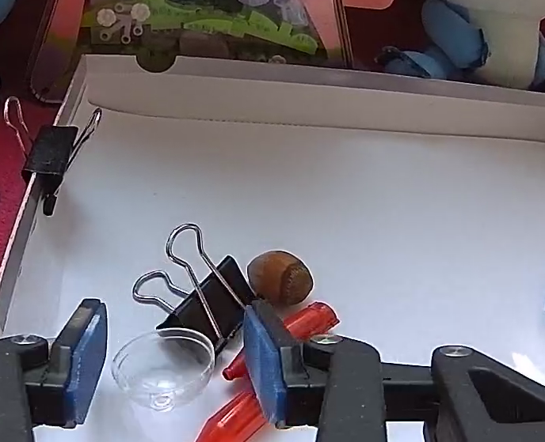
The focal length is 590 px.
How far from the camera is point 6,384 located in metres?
0.081

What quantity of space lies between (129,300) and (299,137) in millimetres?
139

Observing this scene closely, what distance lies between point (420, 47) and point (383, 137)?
7.2cm

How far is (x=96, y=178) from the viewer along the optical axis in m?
0.246

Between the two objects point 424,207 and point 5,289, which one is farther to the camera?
point 424,207

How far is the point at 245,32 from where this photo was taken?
0.302 meters

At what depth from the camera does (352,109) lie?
311 mm

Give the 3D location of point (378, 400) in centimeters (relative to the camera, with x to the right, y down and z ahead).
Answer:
(1.6, 2.7, 8.5)

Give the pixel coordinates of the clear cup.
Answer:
(163, 368)

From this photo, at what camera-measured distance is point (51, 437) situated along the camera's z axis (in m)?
0.153

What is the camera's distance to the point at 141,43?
29.3 centimetres

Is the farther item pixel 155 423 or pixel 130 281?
pixel 130 281

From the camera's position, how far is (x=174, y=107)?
0.296 meters

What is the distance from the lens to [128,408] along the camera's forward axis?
6.56 inches

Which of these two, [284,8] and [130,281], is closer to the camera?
[130,281]

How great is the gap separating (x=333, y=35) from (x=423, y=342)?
17.2 centimetres

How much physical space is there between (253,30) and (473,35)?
0.423 feet

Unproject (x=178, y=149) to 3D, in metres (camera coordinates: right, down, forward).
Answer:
(-0.044, -0.034, 0.276)
